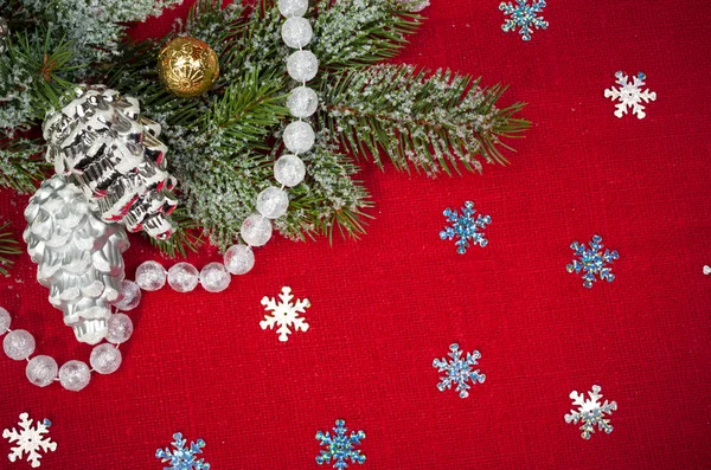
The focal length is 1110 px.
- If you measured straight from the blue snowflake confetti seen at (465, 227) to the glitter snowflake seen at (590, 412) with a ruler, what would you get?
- About 10.3 centimeters
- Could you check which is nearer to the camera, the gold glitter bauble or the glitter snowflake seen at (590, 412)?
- The gold glitter bauble
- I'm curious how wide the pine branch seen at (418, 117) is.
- About 4.2 centimeters
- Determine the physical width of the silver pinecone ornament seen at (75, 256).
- About 3.9 centimeters
